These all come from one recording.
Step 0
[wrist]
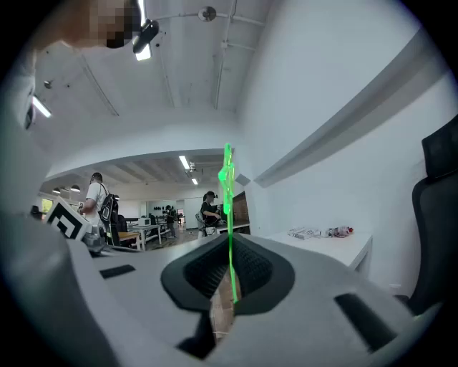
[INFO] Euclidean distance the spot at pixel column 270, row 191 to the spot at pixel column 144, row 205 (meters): 6.69
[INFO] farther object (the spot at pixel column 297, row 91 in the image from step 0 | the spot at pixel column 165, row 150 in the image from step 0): spot at pixel column 165, row 150 in the image from step 0
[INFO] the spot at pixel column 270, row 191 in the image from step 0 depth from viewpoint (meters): 1.49
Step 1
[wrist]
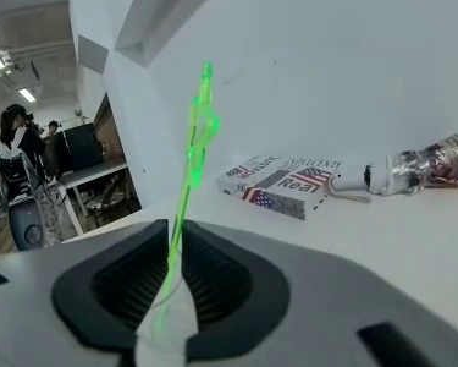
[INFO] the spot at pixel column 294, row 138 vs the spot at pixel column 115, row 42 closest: spot at pixel column 294, row 138
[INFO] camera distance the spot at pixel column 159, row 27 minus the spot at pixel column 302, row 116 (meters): 0.15
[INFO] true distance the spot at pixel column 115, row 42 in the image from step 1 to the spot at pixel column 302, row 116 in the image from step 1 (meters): 0.96
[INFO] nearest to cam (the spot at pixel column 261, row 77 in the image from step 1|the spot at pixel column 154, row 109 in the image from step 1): spot at pixel column 261, row 77 in the image from step 1
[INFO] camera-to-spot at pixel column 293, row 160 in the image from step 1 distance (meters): 0.49
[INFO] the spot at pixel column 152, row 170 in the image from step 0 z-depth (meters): 4.93
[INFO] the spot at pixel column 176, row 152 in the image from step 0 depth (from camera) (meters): 1.74
